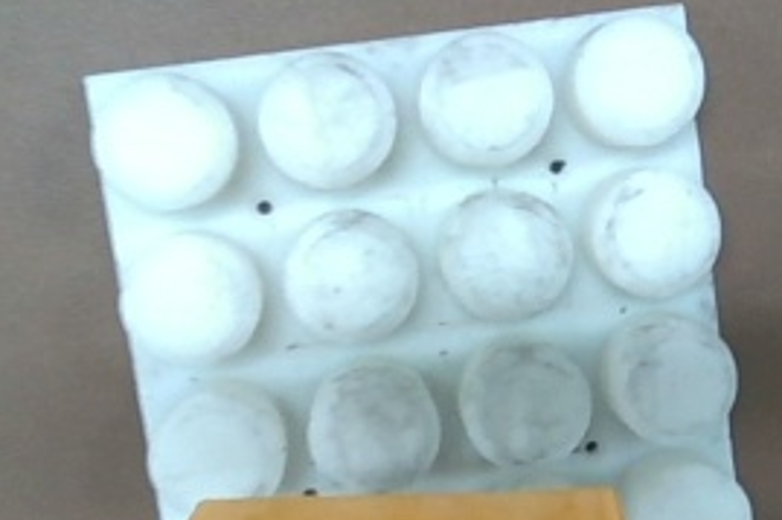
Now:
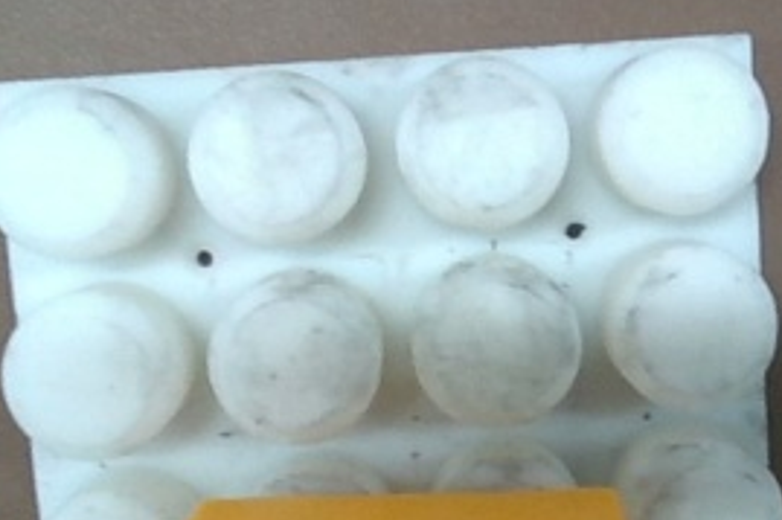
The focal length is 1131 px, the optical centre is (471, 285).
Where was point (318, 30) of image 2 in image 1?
[343, 19]
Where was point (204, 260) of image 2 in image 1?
[265, 208]
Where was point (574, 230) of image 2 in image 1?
[556, 166]
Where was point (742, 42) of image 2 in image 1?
[678, 10]
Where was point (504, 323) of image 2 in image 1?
[513, 237]
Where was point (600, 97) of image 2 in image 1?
[572, 59]
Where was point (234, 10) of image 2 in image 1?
[275, 6]
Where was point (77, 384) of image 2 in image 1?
[182, 309]
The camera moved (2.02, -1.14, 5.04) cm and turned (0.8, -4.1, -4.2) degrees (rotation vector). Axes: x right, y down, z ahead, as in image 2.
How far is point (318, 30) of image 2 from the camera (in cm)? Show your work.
Match in image 1: (343, 19)
Lens distortion: small
Without the rotation = (343, 19) rotated by (-0.8, 4.1, 4.2) degrees = (444, 31)
Disparity in x = 444 - 318 = 126 px
Pixels from centre = 444 - 471 = -27 px
Depth = (focal length * move right - pixels from centre * move ahead) / disparity = (1131 * 2.02 - (-27) * 5.04) / 126 = (2284.62 - (-136.08)) / 126 = 2420.7 / 126 = 19.2 cm
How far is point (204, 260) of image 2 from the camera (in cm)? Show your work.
Match in image 1: (265, 208)
Lens distortion: small
Without the rotation = (265, 208) rotated by (-0.8, 4.1, 4.2) degrees = (353, 213)
Disparity in x = 353 - 204 = 149 px
Pixels from centre = 353 - 471 = -118 px
Depth = (focal length * move right - pixels from centre * move ahead) / disparity = (1131 * 2.02 - (-118) * 5.04) / 149 = (2284.62 - (-594.72)) / 149 = 2879.34 / 149 = 19.3 cm
